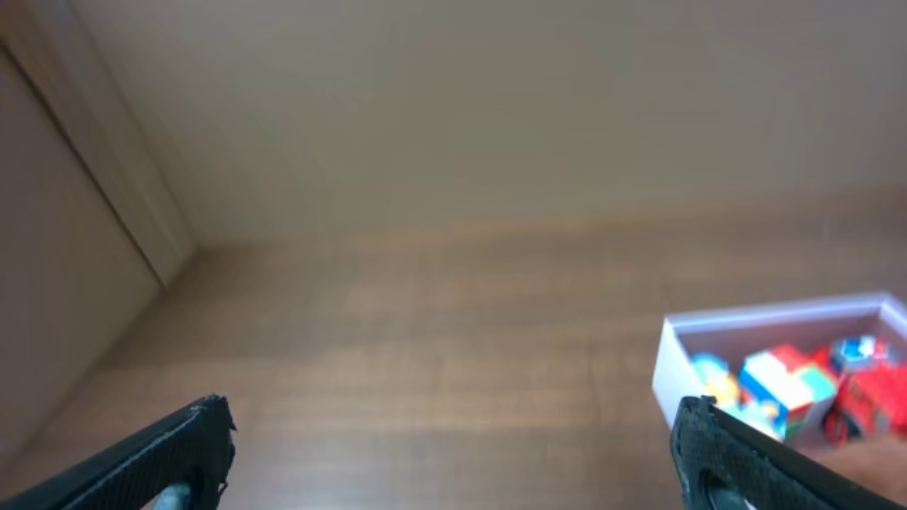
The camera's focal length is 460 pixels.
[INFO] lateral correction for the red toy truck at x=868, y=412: right
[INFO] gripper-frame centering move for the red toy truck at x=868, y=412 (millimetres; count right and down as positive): 322, 193
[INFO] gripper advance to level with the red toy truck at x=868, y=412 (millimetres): 195
